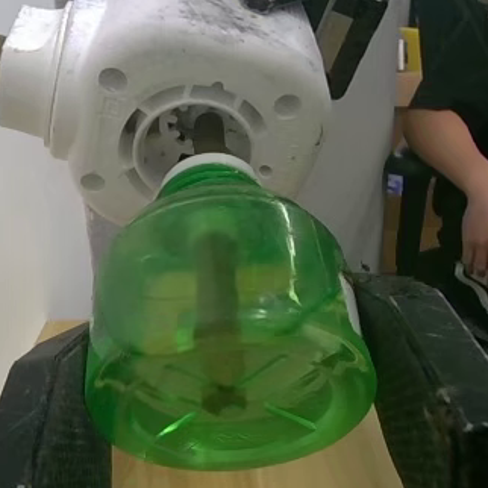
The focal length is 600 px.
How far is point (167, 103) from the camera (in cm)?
11.3
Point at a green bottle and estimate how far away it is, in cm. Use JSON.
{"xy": [229, 362], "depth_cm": 7.9}
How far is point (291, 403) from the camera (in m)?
0.088
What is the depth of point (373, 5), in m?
0.131
